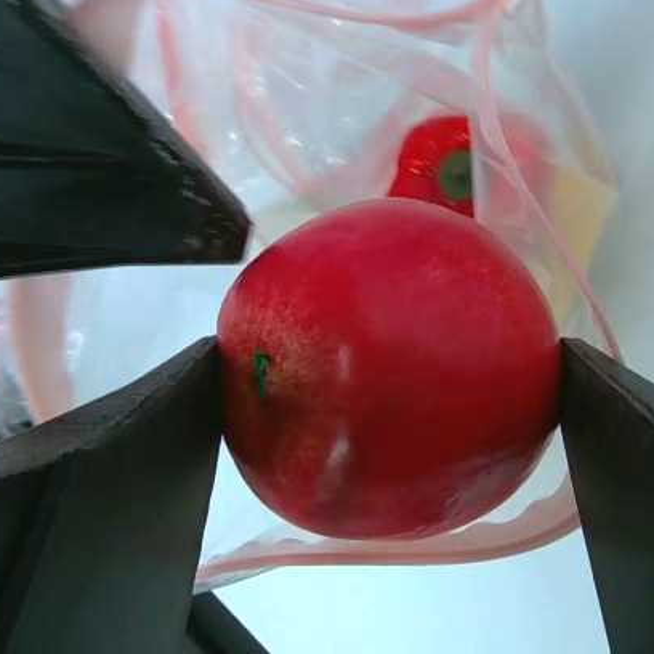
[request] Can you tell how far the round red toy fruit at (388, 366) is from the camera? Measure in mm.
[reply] 113 mm
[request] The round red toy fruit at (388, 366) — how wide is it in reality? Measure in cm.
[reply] 7.0 cm
